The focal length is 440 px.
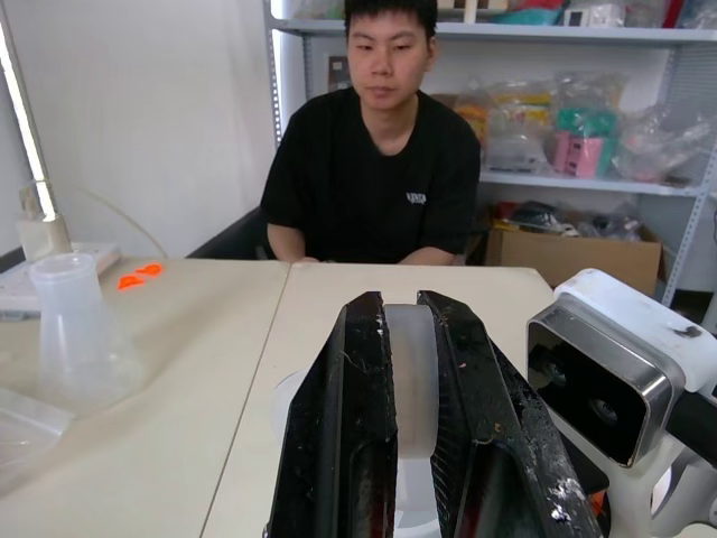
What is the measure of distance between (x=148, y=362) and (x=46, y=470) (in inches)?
5.45

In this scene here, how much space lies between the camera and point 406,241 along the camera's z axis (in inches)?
39.84

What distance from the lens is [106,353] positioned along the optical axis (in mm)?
404

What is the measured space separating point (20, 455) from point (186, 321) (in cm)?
22.1

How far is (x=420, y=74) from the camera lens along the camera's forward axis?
84.5 cm

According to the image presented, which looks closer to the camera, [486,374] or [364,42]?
[486,374]

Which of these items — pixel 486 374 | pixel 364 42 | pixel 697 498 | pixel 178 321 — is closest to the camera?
pixel 486 374

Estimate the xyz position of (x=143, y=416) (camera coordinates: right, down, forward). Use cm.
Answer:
(-18.7, 12.6, 39.0)

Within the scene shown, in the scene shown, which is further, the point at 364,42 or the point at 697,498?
the point at 364,42

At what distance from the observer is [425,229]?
1.00 m

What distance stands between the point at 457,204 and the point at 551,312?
2.838 ft

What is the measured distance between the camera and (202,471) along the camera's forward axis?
342 millimetres

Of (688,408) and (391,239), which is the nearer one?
(688,408)

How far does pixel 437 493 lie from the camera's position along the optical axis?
0.07 meters

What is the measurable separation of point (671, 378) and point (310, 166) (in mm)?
892

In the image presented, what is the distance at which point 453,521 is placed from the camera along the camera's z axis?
0.214ft

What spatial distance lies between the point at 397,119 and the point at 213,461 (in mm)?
735

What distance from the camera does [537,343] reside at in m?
0.14

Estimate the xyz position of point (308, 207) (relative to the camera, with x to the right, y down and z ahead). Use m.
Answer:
(-0.106, -0.148, 0.998)

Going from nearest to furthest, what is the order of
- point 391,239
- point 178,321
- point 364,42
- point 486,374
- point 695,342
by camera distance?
point 486,374 → point 695,342 → point 178,321 → point 364,42 → point 391,239

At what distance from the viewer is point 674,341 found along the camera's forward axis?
0.11 metres

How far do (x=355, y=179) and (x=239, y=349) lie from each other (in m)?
0.56

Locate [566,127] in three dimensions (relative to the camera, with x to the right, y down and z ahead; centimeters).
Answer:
(77.7, -54.2, 161.8)
